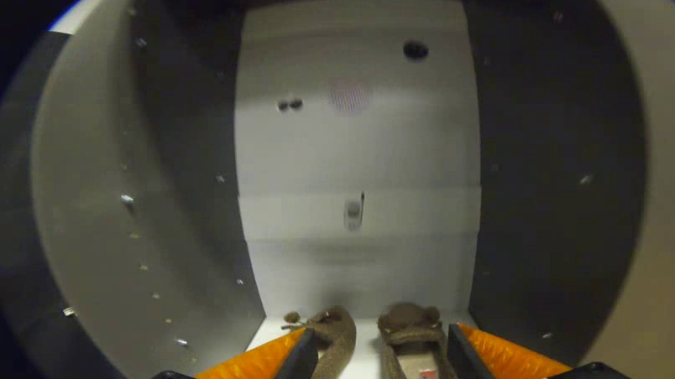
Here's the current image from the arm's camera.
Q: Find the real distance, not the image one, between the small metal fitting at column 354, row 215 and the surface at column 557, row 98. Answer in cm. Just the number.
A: 28.0
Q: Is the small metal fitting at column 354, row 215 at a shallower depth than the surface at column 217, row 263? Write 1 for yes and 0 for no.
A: 0
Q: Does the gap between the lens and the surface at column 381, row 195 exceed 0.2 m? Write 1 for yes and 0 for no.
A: 1
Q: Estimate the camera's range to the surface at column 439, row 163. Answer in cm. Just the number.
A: 33.7
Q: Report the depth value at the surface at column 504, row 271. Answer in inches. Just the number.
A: 9.8
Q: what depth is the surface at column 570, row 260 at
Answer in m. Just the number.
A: 0.138
